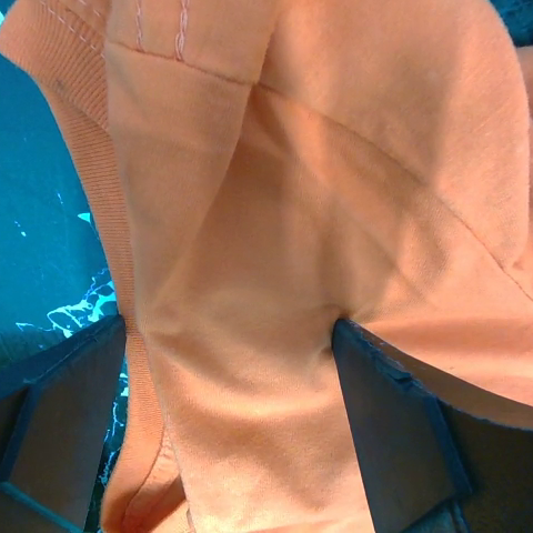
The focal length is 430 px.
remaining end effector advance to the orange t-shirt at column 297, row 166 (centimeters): 1.3
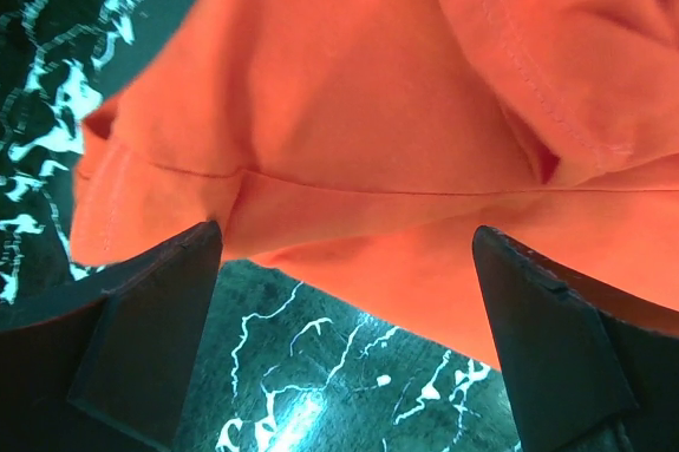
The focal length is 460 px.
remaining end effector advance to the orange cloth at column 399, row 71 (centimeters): 3.6
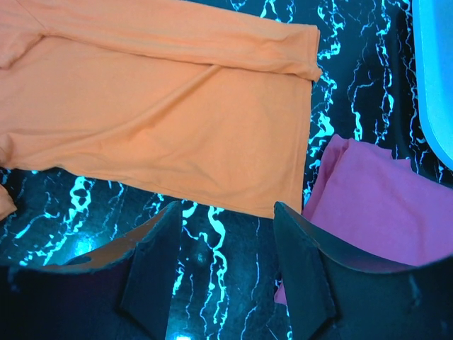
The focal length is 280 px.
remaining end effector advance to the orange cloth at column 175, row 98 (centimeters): 24.0
